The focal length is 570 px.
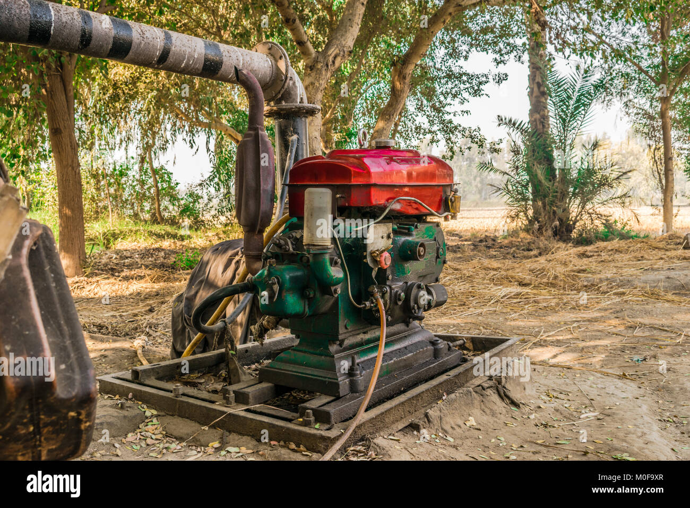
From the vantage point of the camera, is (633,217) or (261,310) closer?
(261,310)

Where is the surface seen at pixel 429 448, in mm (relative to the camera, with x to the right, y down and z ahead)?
(380, 874, 2539)

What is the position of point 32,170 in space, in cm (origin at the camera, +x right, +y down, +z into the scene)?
(-596, -158, 1077)

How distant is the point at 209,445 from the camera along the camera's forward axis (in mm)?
2494

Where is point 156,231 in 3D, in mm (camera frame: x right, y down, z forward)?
(-3861, -463, 11602)

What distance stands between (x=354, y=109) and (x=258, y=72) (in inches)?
295

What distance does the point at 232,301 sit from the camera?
400 cm

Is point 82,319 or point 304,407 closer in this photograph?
point 304,407

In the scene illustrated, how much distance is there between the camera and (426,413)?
277 cm

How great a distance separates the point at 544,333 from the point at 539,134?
739cm

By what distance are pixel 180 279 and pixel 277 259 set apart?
17.2 feet

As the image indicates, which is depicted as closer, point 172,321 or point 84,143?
point 172,321

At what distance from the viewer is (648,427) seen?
2.95m

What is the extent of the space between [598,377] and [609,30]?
922cm

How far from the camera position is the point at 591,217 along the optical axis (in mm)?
10695

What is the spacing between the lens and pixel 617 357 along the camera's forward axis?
4.26 m

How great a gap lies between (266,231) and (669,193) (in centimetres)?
1059

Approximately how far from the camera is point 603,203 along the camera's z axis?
34.7 ft

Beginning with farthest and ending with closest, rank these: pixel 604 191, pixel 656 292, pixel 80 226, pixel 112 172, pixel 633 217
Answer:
pixel 633 217 → pixel 112 172 → pixel 604 191 → pixel 80 226 → pixel 656 292

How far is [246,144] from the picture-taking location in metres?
2.74

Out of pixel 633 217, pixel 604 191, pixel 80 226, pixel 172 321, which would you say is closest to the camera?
pixel 172 321

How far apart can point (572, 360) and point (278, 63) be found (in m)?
3.07

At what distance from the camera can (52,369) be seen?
87 centimetres
